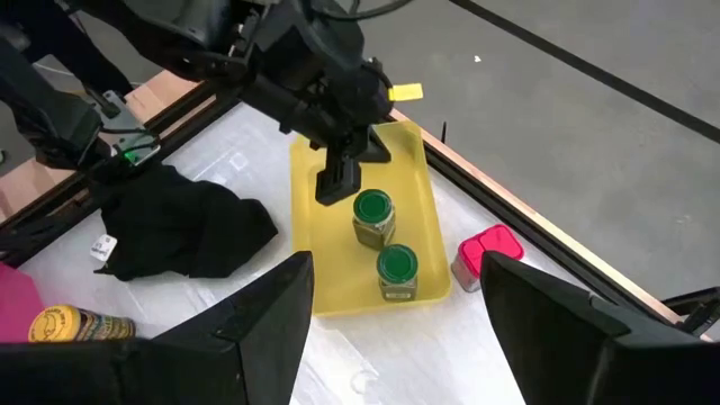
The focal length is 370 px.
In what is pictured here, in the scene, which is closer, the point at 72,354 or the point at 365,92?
the point at 72,354

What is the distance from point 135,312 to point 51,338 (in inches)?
4.68

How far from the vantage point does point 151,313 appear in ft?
1.633

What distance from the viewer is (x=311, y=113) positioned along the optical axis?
0.353 metres

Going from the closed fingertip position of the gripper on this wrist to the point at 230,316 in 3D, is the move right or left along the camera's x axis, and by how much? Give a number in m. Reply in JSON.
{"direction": "left", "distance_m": 0.035}

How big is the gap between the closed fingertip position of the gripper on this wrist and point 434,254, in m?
0.398

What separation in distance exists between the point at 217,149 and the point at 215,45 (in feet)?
1.152

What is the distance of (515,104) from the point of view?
1.623 metres

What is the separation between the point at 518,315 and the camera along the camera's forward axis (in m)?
0.084

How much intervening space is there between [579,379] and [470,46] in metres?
1.972

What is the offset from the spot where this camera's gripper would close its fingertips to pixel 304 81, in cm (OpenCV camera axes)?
(-6.5, -12.6, 20.9)

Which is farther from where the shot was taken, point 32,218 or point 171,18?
point 32,218

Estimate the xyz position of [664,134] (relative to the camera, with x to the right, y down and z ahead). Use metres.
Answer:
(1.232, -0.290, 1.493)

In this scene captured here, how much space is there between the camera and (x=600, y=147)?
1.491 meters

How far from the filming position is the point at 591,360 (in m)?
0.062

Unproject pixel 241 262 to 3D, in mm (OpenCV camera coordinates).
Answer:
(-170, 79, 493)

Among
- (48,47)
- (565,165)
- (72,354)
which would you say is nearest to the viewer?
(72,354)

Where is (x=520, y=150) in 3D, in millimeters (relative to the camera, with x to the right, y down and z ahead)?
(642, -227, 1520)

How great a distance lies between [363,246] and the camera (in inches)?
20.16

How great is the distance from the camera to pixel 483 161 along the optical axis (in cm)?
151.5

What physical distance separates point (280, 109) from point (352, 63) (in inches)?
3.31

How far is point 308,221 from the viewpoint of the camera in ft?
1.754

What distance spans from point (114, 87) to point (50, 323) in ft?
2.099

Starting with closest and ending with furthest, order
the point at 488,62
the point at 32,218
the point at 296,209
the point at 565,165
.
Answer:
1. the point at 296,209
2. the point at 32,218
3. the point at 565,165
4. the point at 488,62

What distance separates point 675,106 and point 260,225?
1849mm

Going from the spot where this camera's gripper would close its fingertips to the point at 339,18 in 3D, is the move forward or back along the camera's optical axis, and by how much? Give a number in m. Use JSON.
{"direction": "forward", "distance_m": 0.175}

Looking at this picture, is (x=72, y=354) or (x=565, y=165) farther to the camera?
(x=565, y=165)
